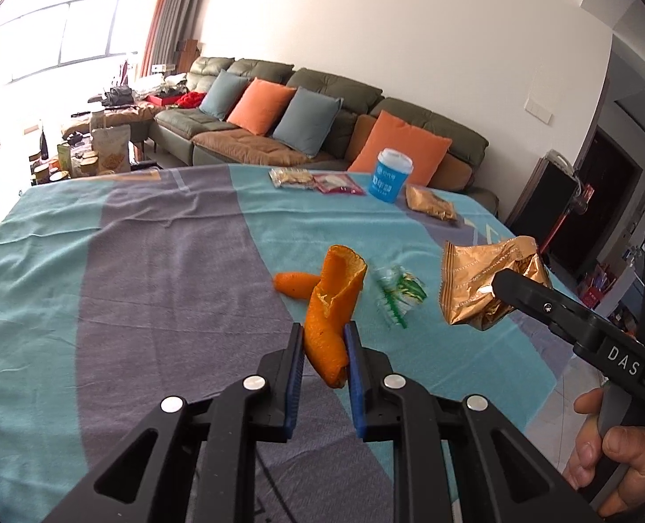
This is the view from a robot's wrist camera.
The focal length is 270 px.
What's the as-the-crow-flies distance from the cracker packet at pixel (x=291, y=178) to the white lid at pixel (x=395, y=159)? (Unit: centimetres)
16.5 centimetres

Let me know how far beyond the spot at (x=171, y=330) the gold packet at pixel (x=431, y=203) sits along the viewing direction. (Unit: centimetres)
28.8 centimetres

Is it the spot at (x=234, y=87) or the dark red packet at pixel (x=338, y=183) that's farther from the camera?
the spot at (x=234, y=87)

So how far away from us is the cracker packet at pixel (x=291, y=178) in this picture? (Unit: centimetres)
37.4 centimetres

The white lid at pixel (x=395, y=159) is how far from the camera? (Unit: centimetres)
39.7 centimetres

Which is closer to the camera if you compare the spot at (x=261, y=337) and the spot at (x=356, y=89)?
the spot at (x=261, y=337)

